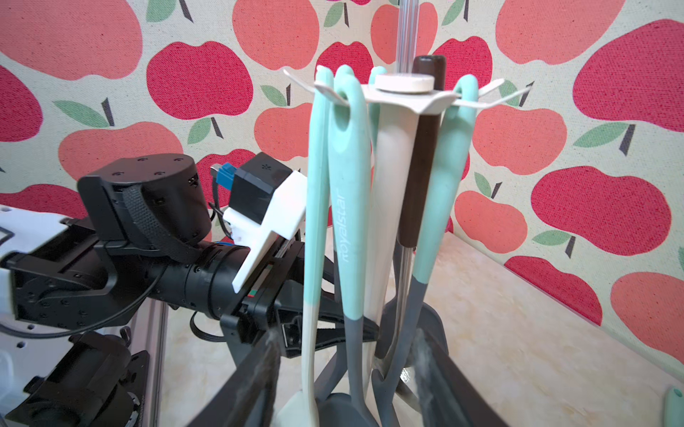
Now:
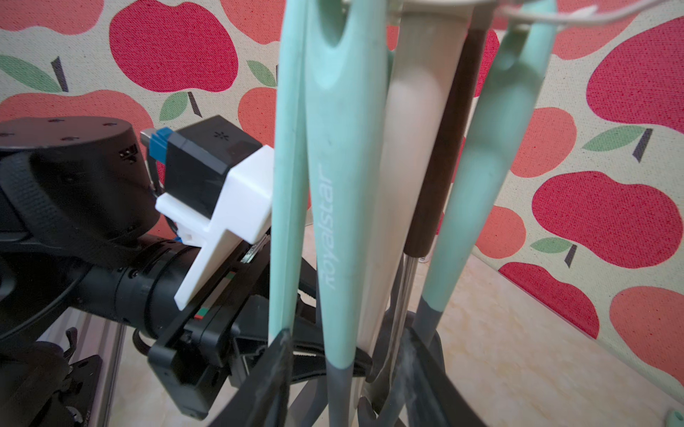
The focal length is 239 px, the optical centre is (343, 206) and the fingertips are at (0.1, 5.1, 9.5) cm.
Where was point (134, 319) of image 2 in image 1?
[200, 303]
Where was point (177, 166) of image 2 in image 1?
[240, 190]
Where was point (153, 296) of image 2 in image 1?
[212, 285]
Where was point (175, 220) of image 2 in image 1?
[234, 226]
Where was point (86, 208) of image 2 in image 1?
[166, 223]
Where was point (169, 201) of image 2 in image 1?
[232, 213]
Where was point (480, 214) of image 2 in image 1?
[442, 218]
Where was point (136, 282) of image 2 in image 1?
[200, 275]
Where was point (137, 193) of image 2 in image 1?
[199, 208]
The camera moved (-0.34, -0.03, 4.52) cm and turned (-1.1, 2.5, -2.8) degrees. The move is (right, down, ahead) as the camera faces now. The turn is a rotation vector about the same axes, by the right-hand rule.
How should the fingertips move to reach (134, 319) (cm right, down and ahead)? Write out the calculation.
Same point in image 1: (200, 303)
Lens distortion: small
With the camera's turn undone = (200, 303) rotated by (1.1, -2.5, 2.8) degrees = (182, 293)
Parallax in x = 182 - 134 = 48 px
Pixels from centre = 182 - 343 = -161 px
Depth = (focal length · move right - pixels from centre · move ahead) / parallax = (239 · (-0.34) - (-161) · 4.52) / 48 = (-81.26 - (-727.72)) / 48 = 646.46 / 48 = 13.5 cm
Right of the camera ≈ -11.8 cm
Down from the camera ≈ 6.0 cm
From the fingertips = (right, down, depth) - fingertips = (-11.8, 6.0, 13.5) - (0.1, 5.1, 9.5) = (-11.9, 0.9, 4.0) cm
Between the fingers? no
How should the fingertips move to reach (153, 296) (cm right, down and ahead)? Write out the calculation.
Same point in image 1: (212, 285)
Lens distortion: small
With the camera's turn undone = (212, 285) rotated by (1.1, -2.5, 2.8) degrees = (195, 275)
Parallax in x = 195 - 153 = 42 px
Pixels from centre = 195 - 343 = -148 px
Depth = (focal length · move right - pixels from centre · move ahead) / parallax = (239 · (-0.34) - (-148) · 4.52) / 42 = (-81.26 - (-668.96)) / 42 = 587.7 / 42 = 14.0 cm
Right of the camera ≈ -11.2 cm
Down from the camera ≈ 5.0 cm
From the fingertips = (right, down, depth) - fingertips = (-11.2, 5.0, 14.0) - (0.1, 5.1, 9.5) = (-11.3, -0.1, 4.5) cm
Between the fingers? no
